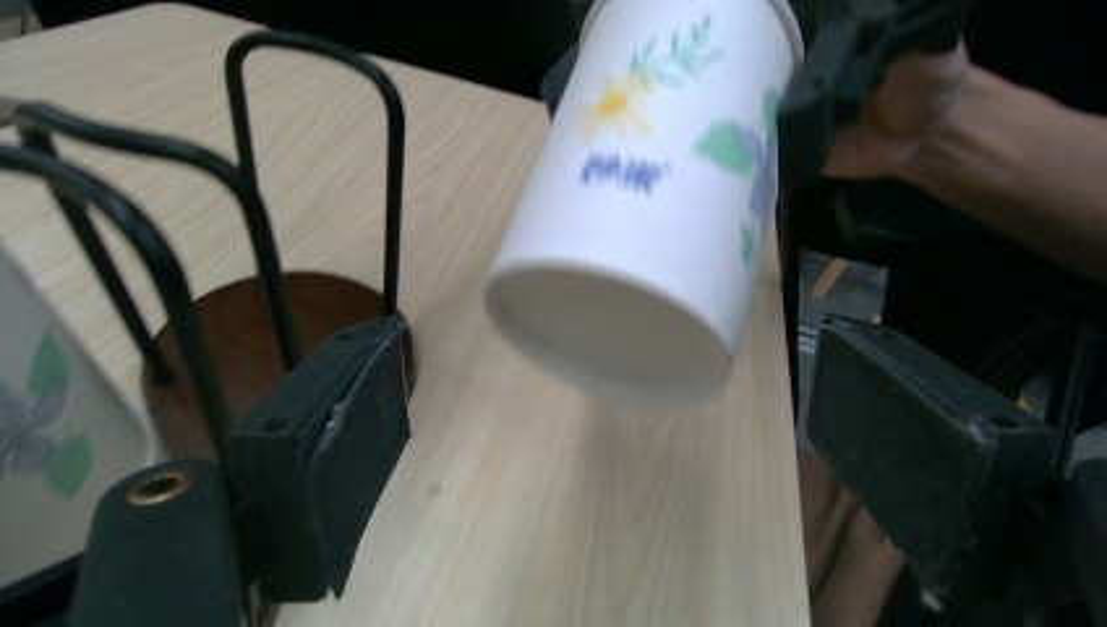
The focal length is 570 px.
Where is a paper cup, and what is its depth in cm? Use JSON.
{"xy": [625, 267], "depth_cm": 9.6}
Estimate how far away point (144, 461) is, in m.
0.148
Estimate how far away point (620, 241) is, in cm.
9.8
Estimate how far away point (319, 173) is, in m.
0.369
